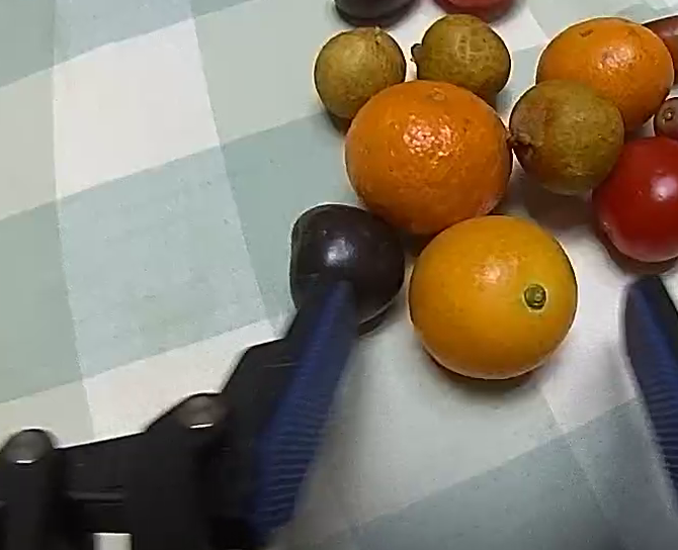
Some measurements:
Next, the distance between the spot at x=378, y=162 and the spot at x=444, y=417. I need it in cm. 6.1 cm
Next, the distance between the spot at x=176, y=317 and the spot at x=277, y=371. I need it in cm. 6.6 cm
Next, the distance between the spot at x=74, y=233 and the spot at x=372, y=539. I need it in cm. 11.2 cm
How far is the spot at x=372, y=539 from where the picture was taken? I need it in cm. 13.4 cm
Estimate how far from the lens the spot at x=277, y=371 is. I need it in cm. 10.0 cm
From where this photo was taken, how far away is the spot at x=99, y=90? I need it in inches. 7.4 in
